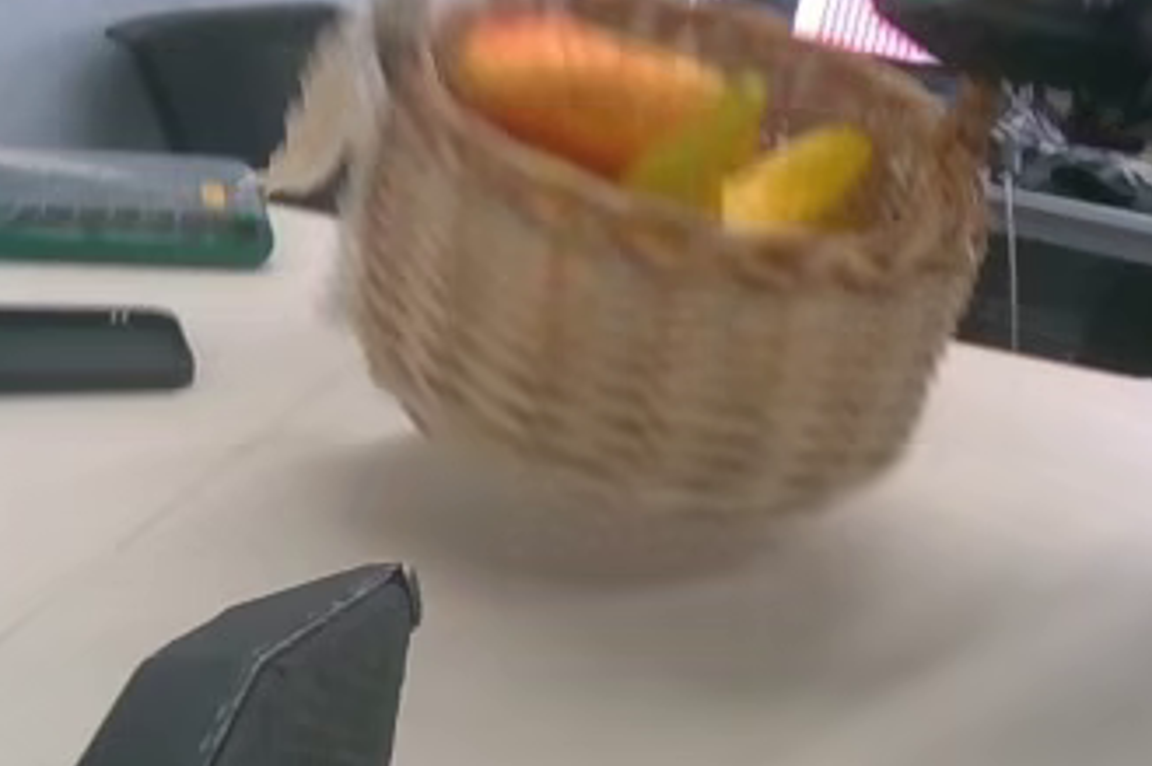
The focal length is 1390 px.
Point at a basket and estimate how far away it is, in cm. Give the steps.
Location: (565, 323)
Opposite edges: (377, 3), (983, 243)
Size in the image = √((983 - 377)² + (243 - 3)²) = 652 px
Real size ≈ 18.8 cm
Depth = focal length · real size / size in the image = 1390 · 18.8 / 652 = 40.1 cm
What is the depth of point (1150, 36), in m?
0.421
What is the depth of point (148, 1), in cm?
96.5
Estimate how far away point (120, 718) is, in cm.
7.0
